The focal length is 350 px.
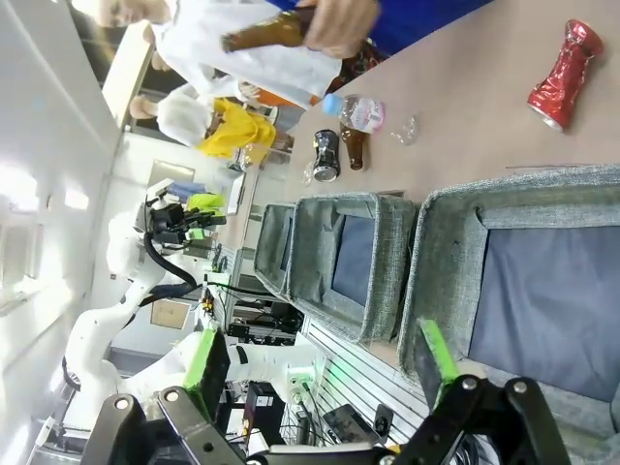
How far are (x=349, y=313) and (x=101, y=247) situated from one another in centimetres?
576.4

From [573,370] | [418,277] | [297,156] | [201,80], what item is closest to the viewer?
[573,370]

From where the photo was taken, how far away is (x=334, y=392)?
90.7 centimetres

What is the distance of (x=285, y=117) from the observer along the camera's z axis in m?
4.013

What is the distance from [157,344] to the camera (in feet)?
17.105

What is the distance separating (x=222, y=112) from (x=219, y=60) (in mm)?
1464

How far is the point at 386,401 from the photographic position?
714mm

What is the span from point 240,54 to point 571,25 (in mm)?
1076

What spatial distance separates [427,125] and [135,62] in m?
5.728

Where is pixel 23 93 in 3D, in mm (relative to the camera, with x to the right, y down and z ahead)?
(-2212, -1130, 1878)

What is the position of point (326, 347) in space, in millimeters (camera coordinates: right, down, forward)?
(49, 317, 1003)

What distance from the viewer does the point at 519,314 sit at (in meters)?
0.329

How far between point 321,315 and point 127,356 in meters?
5.798

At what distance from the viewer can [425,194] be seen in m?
0.526

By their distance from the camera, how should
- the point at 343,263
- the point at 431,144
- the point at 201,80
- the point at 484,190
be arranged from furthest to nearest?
the point at 201,80, the point at 343,263, the point at 431,144, the point at 484,190

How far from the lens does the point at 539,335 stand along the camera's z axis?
300mm

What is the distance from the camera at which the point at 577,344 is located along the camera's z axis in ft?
0.838

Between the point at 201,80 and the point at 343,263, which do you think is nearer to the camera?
the point at 343,263

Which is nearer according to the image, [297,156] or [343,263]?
[343,263]

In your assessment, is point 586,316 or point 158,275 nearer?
point 586,316

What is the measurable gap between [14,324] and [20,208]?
1.023 metres

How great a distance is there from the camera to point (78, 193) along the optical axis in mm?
3857

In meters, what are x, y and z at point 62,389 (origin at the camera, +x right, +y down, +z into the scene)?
(-3.227, 1.952, 3.460)
